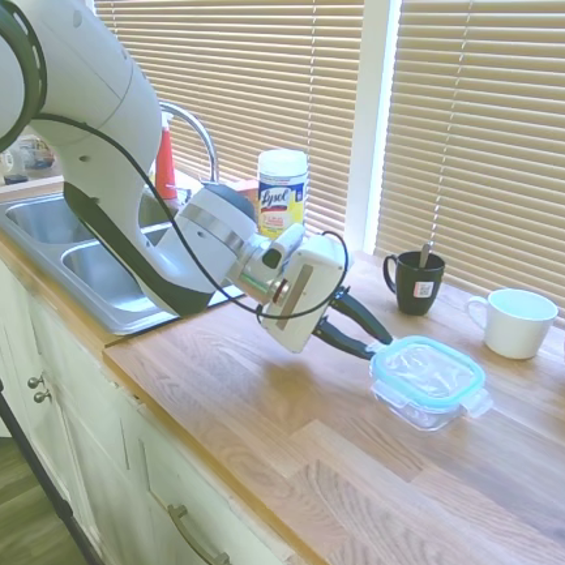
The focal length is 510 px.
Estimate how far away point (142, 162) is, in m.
0.502
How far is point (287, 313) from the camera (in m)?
0.760
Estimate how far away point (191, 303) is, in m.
0.640
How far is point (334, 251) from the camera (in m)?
0.669
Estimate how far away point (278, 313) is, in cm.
77.0
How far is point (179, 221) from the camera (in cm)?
65.1
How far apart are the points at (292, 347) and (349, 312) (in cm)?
12.7
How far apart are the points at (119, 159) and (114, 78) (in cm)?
6.9
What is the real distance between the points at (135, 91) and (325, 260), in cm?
31.0
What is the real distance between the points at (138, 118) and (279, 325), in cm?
39.7
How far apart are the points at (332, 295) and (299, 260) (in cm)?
6.8
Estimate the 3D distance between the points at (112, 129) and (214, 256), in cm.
21.9
